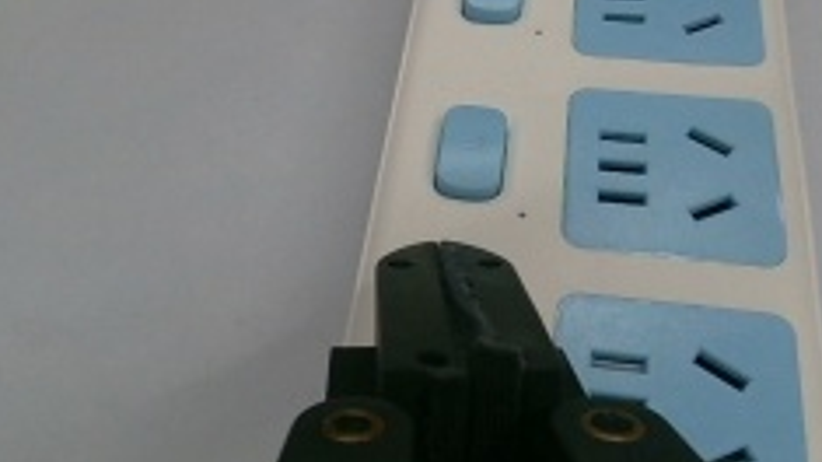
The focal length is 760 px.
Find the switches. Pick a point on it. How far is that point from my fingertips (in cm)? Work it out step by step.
Where the fingertips would meet: pixel (453, 318), depth ≈ 11.2 cm
Switches: pixel (473, 155), depth ≈ 12.8 cm
Ahead = object depth - fingertip depth = 12.8 - 11.2 = 1.6 cm
Right of the fingertips ≈ 0.5 cm
Down from the fingertips ≈ -2.7 cm
Total distance = √(ahead² + right² + down²) = √(1.6² + 0.5² + (-2.7)²) = 3.2 cm
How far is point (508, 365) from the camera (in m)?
0.077
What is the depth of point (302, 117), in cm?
17.6
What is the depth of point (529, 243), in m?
0.121
